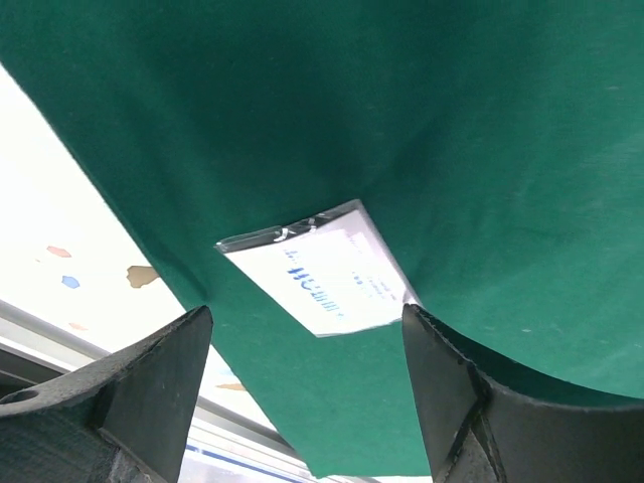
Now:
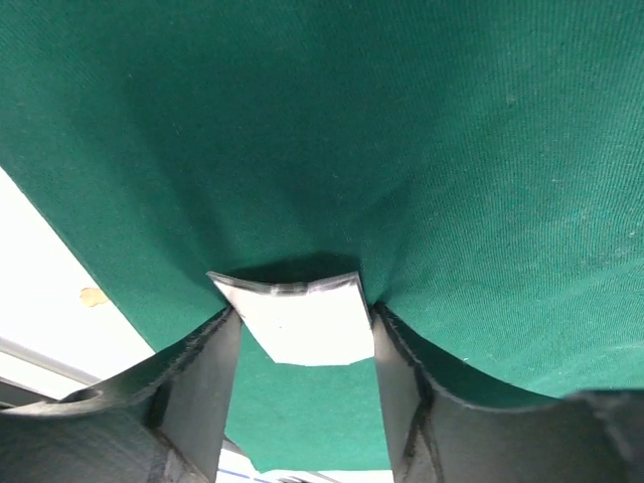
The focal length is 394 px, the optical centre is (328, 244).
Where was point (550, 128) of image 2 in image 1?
[604, 17]
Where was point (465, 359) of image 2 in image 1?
[527, 332]
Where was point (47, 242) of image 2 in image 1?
[99, 213]
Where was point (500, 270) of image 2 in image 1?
[558, 212]
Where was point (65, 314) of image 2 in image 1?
[120, 296]
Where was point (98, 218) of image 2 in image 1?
[141, 180]
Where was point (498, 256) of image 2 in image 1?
[554, 193]
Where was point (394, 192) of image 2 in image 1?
[432, 121]
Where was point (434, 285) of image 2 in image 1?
[484, 236]
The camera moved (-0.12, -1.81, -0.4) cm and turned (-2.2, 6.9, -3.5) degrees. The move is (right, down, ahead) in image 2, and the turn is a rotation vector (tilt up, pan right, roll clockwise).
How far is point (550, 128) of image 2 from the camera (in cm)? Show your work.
In image 1: (604, 17)
Lens distortion: small
With the camera's turn undone = (604, 17) rotated by (2.2, -6.9, 3.5) degrees = (556, 29)
Parallax in y = 29 - 128 = -99 px
Pixels from centre = 29 - 244 = -215 px
Depth = (focal length * move down - pixels from centre * move ahead) / parallax = (394 * (-1.81) - (-215) * (-0.4)) / (-99) = (-713.14 - 86) / (-99) = -799.14 / (-99) = 8.1 cm
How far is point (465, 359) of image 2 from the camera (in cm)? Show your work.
In image 1: (527, 332)
Lens distortion: small
With the camera's turn undone = (527, 332) rotated by (2.2, -6.9, 3.5) degrees = (464, 322)
Parallax in y = 322 - 359 = -37 px
Pixels from centre = 322 - 244 = 78 px
Depth = (focal length * move down - pixels from centre * move ahead) / parallax = (394 * (-1.81) - 78 * (-0.4)) / (-37) = (-713.14 - (-31.2)) / (-37) = -681.94 / (-37) = 18.4 cm
